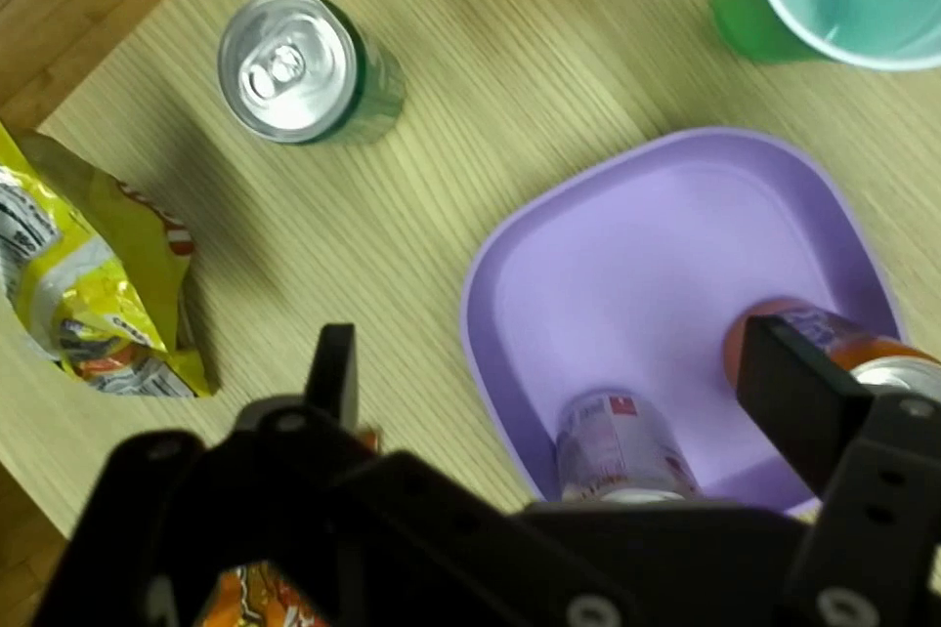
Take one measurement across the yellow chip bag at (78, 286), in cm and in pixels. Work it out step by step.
Physical size ≈ 8.6 cm
Edges: (39, 350), (137, 192)
Size in the image = √((137 - 39)² + (350 - 192)²) = 186 px
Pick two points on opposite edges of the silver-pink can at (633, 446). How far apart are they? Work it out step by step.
Physical size ≈ 5.4 cm
Edges: (557, 452), (675, 443)
Size in the image = √((675 - 557)² + (452 - 443)²) = 118 px
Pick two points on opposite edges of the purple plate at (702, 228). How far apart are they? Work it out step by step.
Physical size ≈ 18.5 cm
Edges: (501, 434), (869, 253)
Size in the image = √((869 - 501)² + (434 - 253)²) = 410 px
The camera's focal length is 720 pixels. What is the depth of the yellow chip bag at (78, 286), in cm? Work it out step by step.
Depth = focal length × physical size / size in the image = 720 × 8.6 / 186 = 33.3 cm
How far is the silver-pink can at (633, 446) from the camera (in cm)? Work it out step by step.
Depth = focal length × physical size / size in the image = 720 × 5.4 / 118 = 32.9 cm
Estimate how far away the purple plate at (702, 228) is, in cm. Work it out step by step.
Depth = focal length × physical size / size in the image = 720 × 18.5 / 410 = 32.5 cm
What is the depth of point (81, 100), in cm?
38.8
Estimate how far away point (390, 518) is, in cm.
8.7
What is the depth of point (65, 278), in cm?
32.7
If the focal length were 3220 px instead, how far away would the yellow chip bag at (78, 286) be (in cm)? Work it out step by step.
Depth = focal length × physical size / size in the image = 3220 × 8.6 / 186 = 148.9 cm
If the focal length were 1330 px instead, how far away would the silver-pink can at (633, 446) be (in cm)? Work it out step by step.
Depth = focal length × physical size / size in the image = 1330 × 5.4 / 118 = 60.9 cm
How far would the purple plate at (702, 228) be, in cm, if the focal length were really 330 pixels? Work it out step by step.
Depth = focal length × physical size / size in the image = 330 × 18.5 / 410 = 14.9 cm
